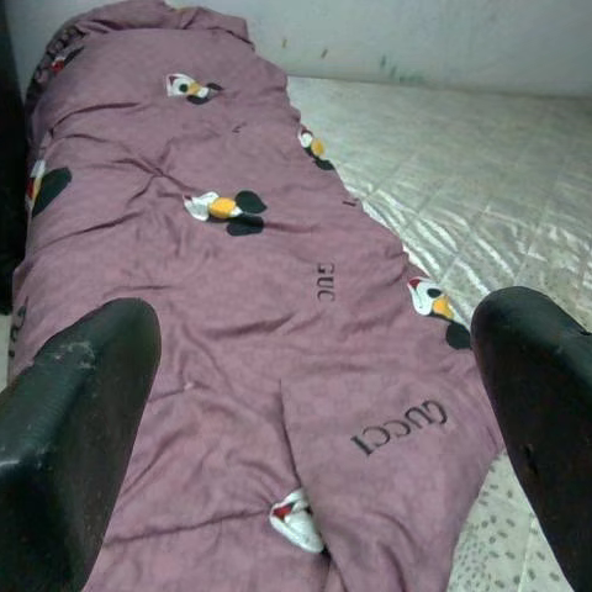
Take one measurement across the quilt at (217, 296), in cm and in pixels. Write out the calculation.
Physical size ≈ 54.3 cm
Opposite edges: (12, 296), (445, 296)
Size in the image = 445 - 12 = 433 px
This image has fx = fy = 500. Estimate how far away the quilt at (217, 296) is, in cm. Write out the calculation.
Depth = focal length * physical size / size in the image = 500 * 54.3 / 433 = 62.7 cm
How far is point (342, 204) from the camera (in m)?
0.806
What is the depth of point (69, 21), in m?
1.132
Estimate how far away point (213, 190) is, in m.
0.771
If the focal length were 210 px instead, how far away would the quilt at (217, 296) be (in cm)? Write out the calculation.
Depth = focal length * physical size / size in the image = 210 * 54.3 / 433 = 26.3 cm
